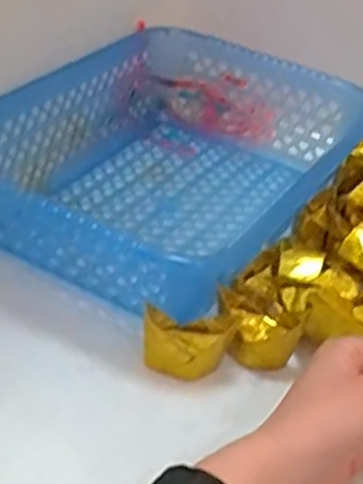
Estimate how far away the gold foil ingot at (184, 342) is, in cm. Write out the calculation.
Opposite edges: (143, 331), (235, 331)
Actual span ~ 5.7 cm
Span in pixels = 235 - 143 = 92 px
Focal length ~ 800 px
Distance = focal length * actual span / span in pixels = 800 * 5.7 / 92 = 49.6 cm
